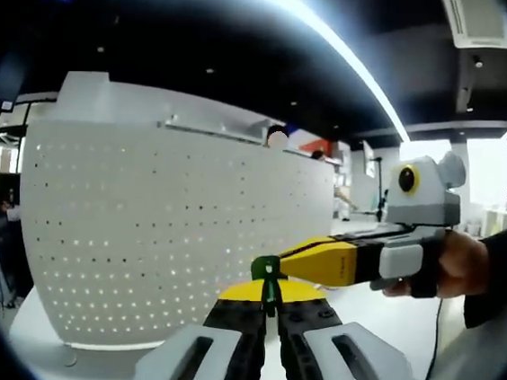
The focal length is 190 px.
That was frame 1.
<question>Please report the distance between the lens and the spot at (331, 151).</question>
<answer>185 in</answer>
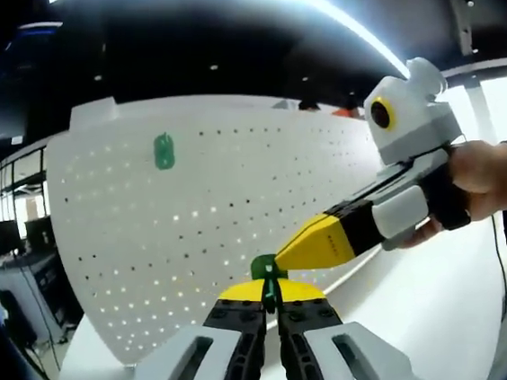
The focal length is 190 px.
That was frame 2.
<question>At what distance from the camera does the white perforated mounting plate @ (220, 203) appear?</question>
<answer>10 in</answer>
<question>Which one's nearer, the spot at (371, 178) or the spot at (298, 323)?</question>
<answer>The spot at (298, 323)</answer>
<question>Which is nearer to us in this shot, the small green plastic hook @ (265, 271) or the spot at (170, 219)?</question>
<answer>The small green plastic hook @ (265, 271)</answer>
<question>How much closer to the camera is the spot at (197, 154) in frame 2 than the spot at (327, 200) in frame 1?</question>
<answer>11 in</answer>
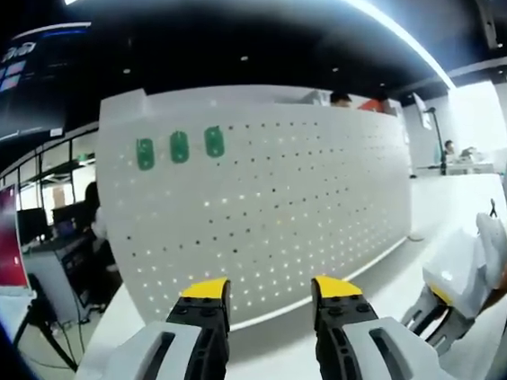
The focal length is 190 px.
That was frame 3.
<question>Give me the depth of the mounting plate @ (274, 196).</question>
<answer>12 in</answer>
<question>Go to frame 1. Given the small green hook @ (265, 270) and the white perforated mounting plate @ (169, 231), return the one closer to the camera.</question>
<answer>The small green hook</answer>
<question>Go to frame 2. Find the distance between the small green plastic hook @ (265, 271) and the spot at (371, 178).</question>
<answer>17 in</answer>
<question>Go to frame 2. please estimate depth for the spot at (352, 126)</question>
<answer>16 in</answer>
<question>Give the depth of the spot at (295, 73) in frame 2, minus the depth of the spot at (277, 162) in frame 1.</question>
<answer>87 in</answer>
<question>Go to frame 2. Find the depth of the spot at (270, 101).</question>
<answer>124 in</answer>
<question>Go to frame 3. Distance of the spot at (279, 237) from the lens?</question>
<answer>12 in</answer>
